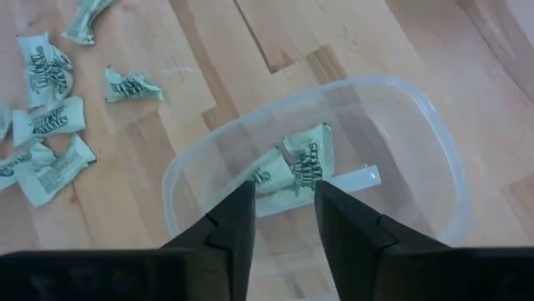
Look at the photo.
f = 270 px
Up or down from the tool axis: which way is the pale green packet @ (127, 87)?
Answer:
Up
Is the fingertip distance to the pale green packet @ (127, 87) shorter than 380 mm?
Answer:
Yep
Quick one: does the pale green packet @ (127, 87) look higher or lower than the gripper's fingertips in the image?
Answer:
Higher
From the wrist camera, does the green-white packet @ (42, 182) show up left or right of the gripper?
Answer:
Left
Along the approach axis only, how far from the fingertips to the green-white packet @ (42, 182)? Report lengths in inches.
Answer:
4 in
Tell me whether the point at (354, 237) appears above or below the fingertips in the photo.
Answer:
Below
